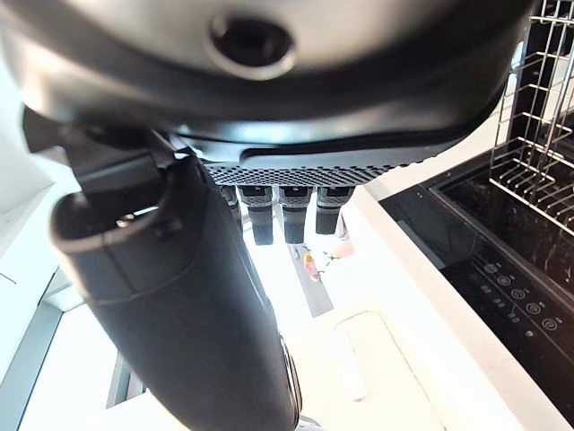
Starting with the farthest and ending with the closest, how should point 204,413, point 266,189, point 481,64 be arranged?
point 266,189 → point 204,413 → point 481,64

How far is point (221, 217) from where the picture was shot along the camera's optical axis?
0.213ft

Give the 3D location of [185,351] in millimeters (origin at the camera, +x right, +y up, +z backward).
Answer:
(-23, -29, -62)

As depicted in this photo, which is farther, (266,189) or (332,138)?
(266,189)

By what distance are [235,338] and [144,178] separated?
0.142 feet

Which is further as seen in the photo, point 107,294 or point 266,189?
point 266,189

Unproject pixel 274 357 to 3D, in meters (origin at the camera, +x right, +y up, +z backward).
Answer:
(-0.003, -0.040, -0.081)

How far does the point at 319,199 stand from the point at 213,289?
101mm

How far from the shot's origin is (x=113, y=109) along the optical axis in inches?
1.95

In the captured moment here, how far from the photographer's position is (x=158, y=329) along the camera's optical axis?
58 millimetres

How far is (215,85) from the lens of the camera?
0.158 feet

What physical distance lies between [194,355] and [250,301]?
0.018 metres

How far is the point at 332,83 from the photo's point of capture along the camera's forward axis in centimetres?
4.9

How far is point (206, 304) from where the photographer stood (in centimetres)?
6.1

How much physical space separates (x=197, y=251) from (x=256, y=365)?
38mm

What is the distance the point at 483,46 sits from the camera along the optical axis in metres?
0.046

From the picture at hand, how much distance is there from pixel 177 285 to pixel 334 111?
0.047 metres

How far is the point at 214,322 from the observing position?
0.063m

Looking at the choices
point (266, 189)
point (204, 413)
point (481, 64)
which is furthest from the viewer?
point (266, 189)

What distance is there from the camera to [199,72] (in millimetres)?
47

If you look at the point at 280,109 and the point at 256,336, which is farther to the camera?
the point at 256,336

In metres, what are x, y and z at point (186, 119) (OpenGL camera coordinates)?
(-0.019, 0.020, -0.052)
